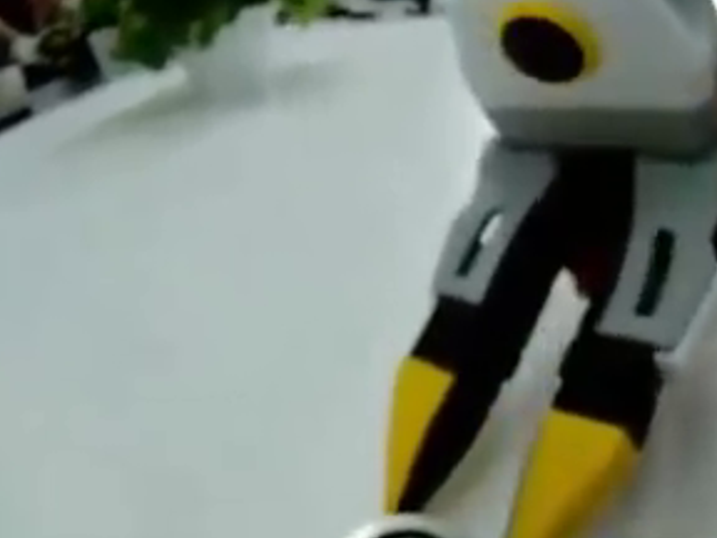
Can you tell me which is farther away, the spot at pixel 63,439 or the spot at pixel 653,115? spot at pixel 63,439
Guess how far the spot at pixel 399,210 is from the lens. I need it in cm. 34.2
How much is the distance from the spot at pixel 563,108 to the spot at pixel 653,115, in cm? 2.6
What's the distance between the spot at pixel 399,210 and the spot at pixel 63,439, in cm? 24.0
